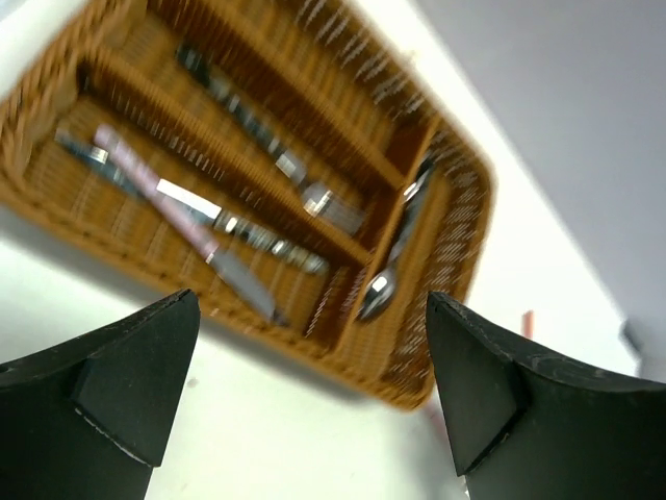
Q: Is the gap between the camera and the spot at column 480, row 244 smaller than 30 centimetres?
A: no
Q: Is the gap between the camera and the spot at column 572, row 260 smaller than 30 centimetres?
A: no
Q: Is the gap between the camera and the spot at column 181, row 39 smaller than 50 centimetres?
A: yes
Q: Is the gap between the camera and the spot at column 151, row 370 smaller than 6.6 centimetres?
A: no
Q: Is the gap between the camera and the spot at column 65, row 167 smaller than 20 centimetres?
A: no
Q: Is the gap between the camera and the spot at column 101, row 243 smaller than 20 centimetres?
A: no
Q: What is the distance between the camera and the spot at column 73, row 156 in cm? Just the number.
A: 27.6
